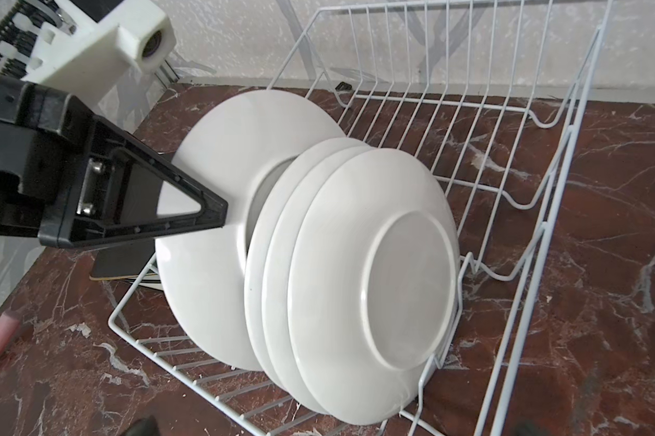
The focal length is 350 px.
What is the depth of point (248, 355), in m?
0.251
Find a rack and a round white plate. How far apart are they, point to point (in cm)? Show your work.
Rack: at (405, 86), depth ≈ 53.0 cm
Round white plate: at (242, 145), depth ≈ 23.9 cm
Difference in the image plane ≈ 23.1 cm
Depth difference = 53.0 - 23.9 = 29.1 cm
Total distance = √(difference in the image plane² + depth difference²) = √(23.1² + 29.1²) = 37.2 cm
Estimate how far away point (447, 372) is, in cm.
32.5
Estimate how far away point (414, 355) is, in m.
0.265
